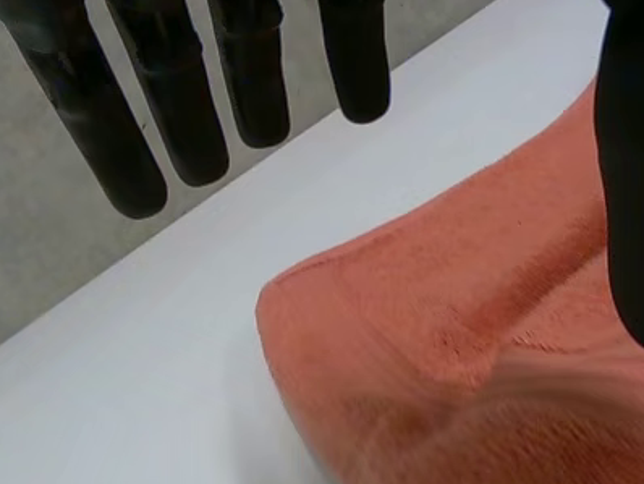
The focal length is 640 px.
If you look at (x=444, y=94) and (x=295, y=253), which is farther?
(x=444, y=94)

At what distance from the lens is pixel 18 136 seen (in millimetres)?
636

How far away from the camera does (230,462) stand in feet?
0.975

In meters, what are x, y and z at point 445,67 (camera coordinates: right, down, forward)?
(0.126, -0.177, 0.655)

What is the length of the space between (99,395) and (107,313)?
142 millimetres

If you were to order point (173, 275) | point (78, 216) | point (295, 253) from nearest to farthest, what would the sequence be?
point (295, 253) < point (173, 275) < point (78, 216)

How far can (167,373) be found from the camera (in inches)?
16.04

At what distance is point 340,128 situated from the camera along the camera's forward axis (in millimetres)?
662

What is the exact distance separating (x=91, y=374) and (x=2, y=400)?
11.1 cm

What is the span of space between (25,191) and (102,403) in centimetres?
31.6

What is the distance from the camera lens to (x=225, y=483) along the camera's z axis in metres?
0.287

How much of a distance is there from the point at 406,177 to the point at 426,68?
0.861ft

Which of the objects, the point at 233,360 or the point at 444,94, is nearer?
the point at 233,360

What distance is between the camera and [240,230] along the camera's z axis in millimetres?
562

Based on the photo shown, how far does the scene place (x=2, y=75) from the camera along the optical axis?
24.31 inches

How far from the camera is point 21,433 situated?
1.469 feet

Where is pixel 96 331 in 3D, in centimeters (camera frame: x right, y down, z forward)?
(-18.9, 7.6, 54.0)
